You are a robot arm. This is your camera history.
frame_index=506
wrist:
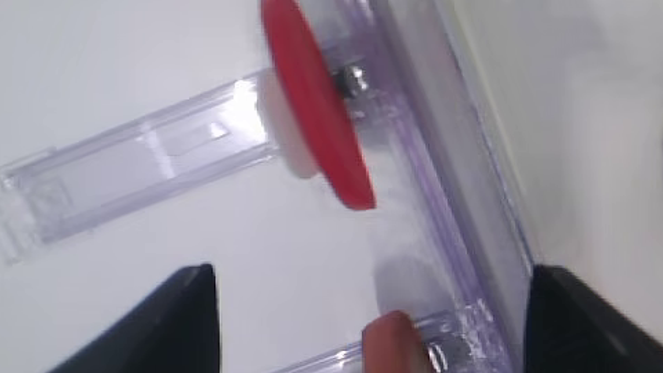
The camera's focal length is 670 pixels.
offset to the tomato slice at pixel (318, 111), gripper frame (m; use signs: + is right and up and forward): (-0.014, 0.007, 0.078)
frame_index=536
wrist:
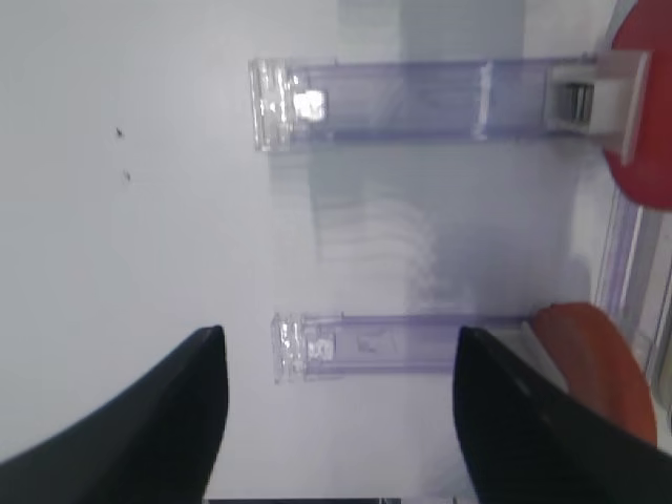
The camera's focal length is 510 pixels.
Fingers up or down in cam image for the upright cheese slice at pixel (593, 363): down
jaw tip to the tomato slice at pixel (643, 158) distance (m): 0.136
